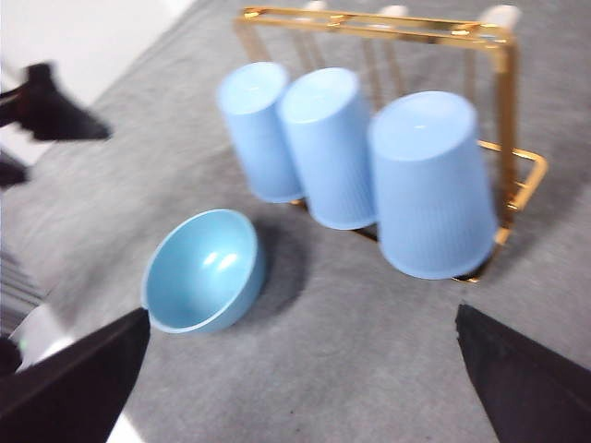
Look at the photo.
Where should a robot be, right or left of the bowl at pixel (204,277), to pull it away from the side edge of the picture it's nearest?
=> right
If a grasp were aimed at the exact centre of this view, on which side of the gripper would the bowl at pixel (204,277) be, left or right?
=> left
